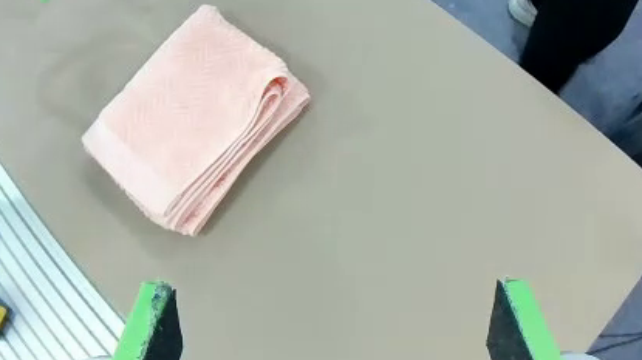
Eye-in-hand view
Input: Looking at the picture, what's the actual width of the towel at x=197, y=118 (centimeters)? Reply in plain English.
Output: That'd be about 25.2 cm.
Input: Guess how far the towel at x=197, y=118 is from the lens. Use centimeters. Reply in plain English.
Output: The camera is 68.9 cm from the towel at x=197, y=118.
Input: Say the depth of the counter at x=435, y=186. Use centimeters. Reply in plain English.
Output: 68.7 cm.
